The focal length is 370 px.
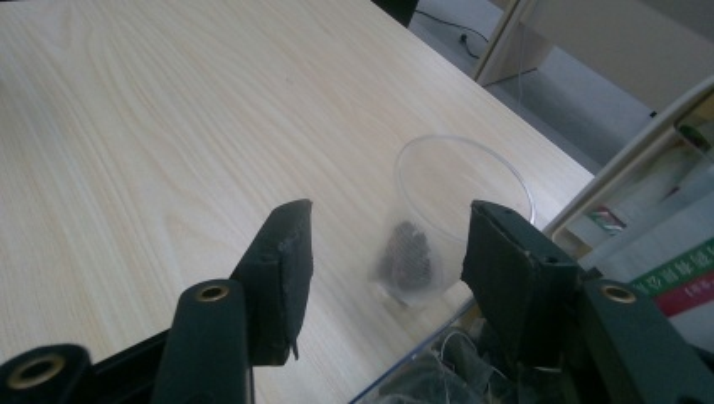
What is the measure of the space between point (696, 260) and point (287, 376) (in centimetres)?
17.7

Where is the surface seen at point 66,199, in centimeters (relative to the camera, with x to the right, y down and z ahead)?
(-17.9, -0.2, 22.5)

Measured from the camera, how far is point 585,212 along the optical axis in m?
0.131

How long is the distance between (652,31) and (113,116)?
57.83 inches

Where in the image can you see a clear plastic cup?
[458, 216]

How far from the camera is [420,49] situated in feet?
1.442

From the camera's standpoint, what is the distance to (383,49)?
41.9 centimetres

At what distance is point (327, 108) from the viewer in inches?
13.10

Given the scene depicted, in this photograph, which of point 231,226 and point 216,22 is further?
point 216,22

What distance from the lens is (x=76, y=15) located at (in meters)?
0.334

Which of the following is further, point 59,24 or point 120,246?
point 59,24

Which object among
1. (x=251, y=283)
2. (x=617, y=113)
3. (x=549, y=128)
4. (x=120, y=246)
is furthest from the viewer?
(x=617, y=113)

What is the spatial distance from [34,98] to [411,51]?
0.361 meters

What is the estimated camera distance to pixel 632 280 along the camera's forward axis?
0.118 metres

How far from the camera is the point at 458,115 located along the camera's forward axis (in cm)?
37.5

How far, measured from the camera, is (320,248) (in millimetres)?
244

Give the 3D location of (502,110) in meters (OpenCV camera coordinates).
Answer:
(0.162, -0.102, 0.400)

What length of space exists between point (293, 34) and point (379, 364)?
1.126ft
